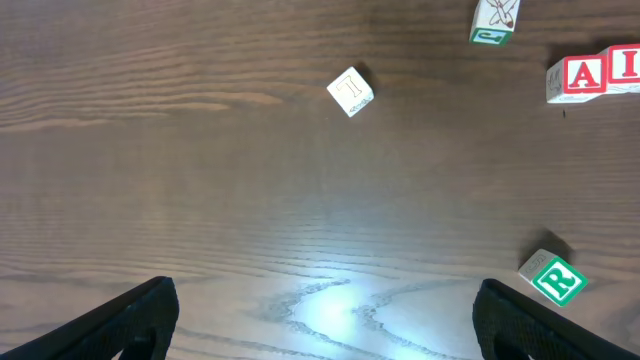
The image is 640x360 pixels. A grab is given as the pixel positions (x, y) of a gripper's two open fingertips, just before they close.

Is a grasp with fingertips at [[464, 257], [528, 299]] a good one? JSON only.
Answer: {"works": false, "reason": "slips"}

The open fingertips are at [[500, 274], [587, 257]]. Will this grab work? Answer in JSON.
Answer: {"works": true}

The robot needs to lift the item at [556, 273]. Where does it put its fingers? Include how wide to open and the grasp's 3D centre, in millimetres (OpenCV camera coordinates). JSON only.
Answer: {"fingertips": [[529, 293], [563, 254]], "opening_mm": 43, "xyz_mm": [191, 80, 274]}

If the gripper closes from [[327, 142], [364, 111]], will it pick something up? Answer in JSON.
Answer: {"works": false, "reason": "finger_hits_object"}

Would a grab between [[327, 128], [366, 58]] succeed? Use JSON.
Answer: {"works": true}

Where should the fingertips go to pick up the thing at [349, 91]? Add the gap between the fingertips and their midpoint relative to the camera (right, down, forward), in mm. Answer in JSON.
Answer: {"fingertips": [[331, 113], [374, 78]], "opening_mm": 52, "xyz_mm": [29, -80, 311]}

